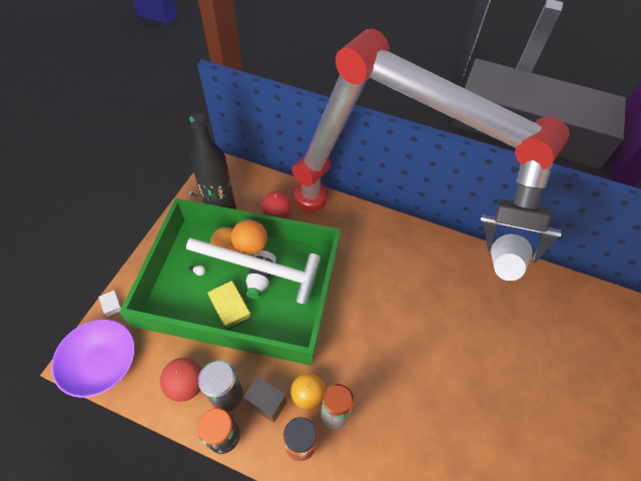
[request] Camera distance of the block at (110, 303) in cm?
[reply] Around 98.5 centimeters
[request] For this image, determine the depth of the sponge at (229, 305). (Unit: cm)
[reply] Around 97.6 centimeters
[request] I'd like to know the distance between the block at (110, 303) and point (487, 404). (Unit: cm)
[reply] Around 81.8 centimeters
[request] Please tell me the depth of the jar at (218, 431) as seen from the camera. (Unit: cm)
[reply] Around 76.9 centimeters
